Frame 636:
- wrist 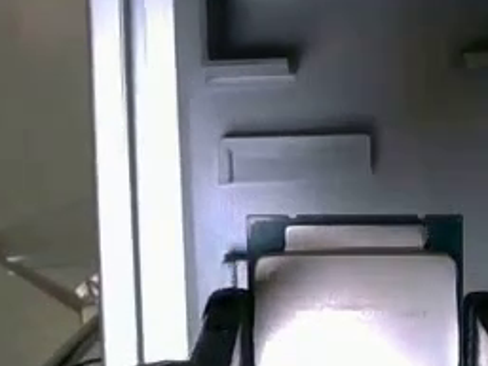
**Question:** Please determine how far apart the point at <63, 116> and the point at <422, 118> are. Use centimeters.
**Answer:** About 92.6 cm.

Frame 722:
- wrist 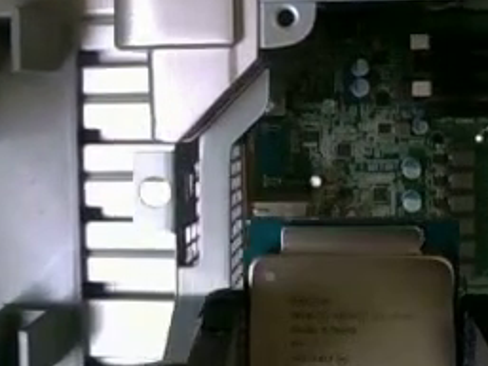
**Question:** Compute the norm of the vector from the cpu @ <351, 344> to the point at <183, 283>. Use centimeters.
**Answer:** About 8.5 cm.

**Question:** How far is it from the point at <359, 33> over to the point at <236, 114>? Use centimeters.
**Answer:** About 14.4 cm.

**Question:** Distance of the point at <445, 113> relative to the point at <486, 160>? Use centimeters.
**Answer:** About 2.9 cm.

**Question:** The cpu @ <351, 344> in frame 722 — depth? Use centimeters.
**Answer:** About 15.0 cm.

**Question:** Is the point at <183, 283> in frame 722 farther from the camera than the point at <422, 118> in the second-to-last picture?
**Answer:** No.

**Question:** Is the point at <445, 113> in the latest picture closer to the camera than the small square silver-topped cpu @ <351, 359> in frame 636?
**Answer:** No.

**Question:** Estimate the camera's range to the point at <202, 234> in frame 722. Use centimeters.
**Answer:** About 22.3 cm.

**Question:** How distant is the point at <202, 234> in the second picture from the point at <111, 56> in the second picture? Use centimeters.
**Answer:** About 18.4 cm.

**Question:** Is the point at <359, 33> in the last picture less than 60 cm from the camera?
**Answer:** Yes.

